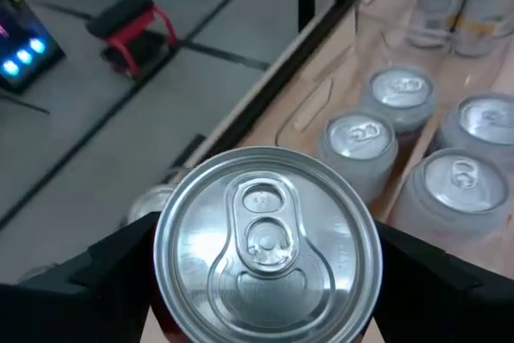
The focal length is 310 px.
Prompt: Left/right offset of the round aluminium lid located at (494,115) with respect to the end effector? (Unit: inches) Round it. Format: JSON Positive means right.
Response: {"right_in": 8}

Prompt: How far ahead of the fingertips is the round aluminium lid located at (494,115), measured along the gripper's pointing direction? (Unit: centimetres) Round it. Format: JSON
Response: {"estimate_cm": 15}

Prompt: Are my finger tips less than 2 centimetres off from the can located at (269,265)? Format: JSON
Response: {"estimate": false}

